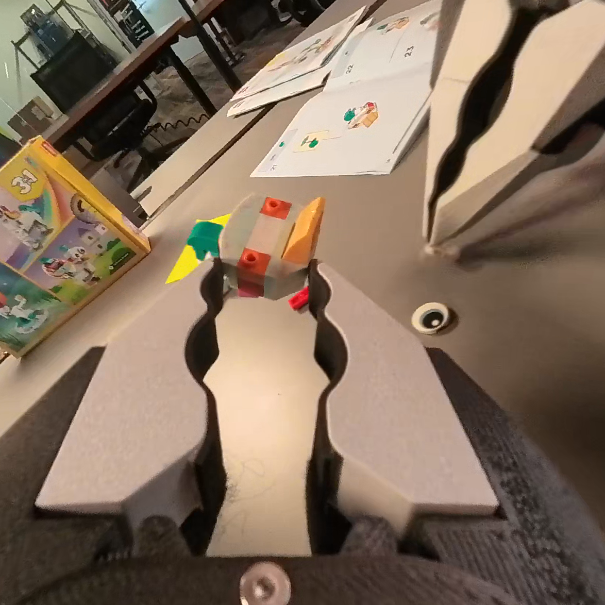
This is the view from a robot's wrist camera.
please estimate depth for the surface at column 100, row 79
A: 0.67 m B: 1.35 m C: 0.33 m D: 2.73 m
D

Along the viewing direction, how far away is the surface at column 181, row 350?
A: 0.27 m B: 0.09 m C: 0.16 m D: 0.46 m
B

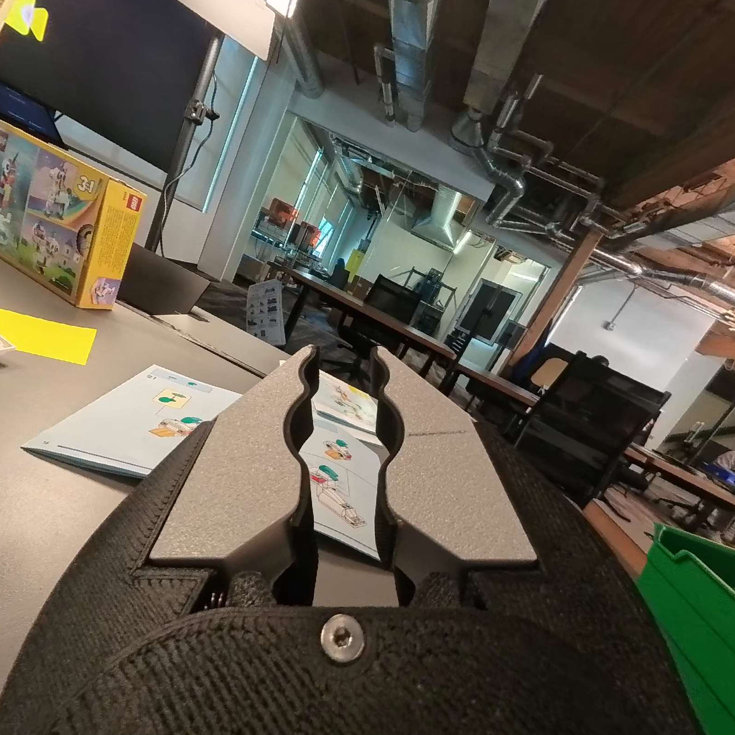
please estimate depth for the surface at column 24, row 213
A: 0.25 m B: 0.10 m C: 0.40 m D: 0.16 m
C

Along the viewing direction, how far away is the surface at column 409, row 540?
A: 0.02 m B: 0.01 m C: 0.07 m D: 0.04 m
C

